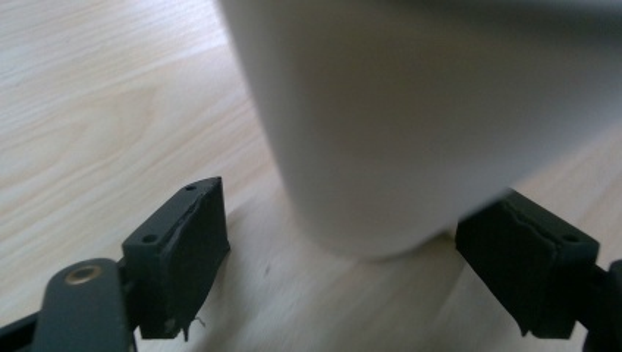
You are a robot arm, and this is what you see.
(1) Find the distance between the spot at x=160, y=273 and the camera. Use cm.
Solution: Approx. 6.2 cm
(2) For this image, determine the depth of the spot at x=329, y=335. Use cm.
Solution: Approx. 9.6 cm
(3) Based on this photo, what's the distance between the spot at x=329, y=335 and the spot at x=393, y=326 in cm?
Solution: Approx. 2.0 cm
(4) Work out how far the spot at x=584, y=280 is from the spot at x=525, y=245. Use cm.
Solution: Approx. 1.1 cm
